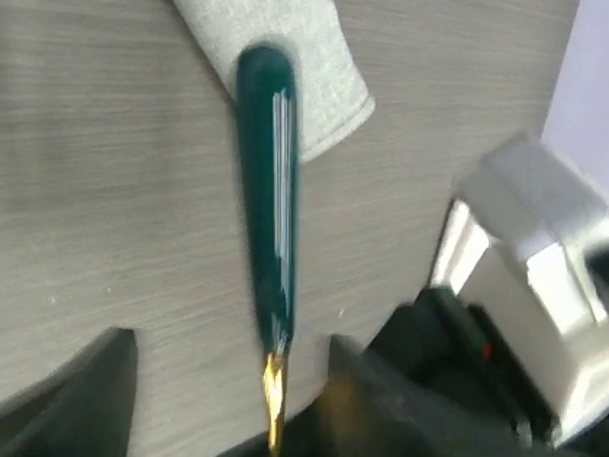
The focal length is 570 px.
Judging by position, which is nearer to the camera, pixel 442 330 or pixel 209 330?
pixel 442 330

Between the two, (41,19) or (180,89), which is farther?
(180,89)

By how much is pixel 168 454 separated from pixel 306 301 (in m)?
0.17

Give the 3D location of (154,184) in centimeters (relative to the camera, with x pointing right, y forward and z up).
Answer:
(-8.9, 33.2, 2.6)

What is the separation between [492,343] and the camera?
183 mm

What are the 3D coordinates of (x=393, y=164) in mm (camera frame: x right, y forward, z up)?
(77, 517, 55)

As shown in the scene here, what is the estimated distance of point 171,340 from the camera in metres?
0.38

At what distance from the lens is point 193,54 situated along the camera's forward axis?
1.077 ft

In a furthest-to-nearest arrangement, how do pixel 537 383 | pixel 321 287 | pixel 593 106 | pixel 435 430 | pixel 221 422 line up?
pixel 593 106
pixel 321 287
pixel 221 422
pixel 537 383
pixel 435 430

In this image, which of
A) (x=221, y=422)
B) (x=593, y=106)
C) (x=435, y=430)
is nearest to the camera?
(x=435, y=430)

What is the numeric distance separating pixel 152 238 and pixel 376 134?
8.76 inches

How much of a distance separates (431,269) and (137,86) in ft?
1.36

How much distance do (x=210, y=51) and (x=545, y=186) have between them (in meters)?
0.22

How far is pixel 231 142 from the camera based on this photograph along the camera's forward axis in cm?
36.9

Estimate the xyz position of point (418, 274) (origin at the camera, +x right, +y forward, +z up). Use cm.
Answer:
(11.9, 61.7, -5.0)

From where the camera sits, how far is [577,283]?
0.14m

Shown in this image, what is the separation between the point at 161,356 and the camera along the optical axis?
37.6cm

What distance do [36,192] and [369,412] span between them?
23.8 centimetres

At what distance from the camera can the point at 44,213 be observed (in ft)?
0.94

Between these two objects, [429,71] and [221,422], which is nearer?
[221,422]

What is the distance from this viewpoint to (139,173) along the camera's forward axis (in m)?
0.32

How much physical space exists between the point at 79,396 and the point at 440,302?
0.13 metres

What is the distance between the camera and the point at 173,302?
37.0cm
